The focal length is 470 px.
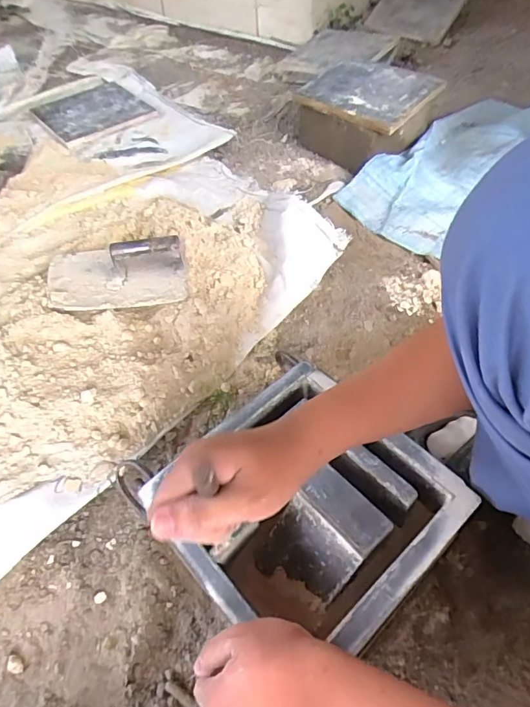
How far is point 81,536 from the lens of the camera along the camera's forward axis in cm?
56.4

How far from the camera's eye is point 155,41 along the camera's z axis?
1365 mm

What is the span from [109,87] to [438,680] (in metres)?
1.363

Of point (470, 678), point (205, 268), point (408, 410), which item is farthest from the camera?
point (205, 268)

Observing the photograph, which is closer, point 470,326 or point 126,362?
point 470,326

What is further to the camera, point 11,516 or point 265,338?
point 265,338

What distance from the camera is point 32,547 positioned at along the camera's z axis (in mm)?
556

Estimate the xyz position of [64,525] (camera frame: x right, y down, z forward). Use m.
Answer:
(-0.241, 0.206, 0.567)

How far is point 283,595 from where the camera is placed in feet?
1.563

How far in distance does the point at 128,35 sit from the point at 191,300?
3.563 feet

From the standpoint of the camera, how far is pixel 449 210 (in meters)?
0.910

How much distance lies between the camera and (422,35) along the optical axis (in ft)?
4.810

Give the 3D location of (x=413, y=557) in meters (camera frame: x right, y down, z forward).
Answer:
(0.132, 0.182, 0.418)

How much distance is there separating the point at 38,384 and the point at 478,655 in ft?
2.032

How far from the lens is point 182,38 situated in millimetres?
1390

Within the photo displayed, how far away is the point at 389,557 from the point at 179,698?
0.821ft

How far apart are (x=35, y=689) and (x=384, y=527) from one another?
395 millimetres

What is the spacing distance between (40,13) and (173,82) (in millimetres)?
530

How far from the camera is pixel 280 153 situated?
105.5 cm

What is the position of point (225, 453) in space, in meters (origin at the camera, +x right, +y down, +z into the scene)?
(-0.027, 0.068, 0.321)

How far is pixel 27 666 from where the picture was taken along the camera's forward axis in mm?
499

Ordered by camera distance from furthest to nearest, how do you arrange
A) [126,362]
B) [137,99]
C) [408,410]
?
[137,99]
[126,362]
[408,410]

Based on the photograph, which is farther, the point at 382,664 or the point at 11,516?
the point at 11,516
